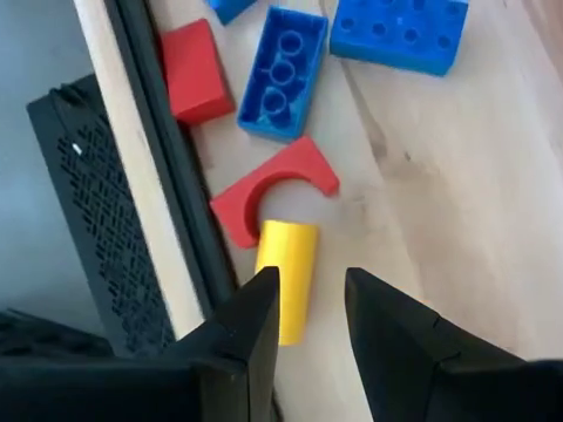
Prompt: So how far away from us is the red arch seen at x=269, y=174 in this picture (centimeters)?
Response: Approximately 19 cm.

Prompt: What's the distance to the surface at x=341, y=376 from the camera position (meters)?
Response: Approximately 0.21 m.

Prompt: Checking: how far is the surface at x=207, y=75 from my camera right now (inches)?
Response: Approximately 8 in.

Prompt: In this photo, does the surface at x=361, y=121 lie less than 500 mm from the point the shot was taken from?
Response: Yes.

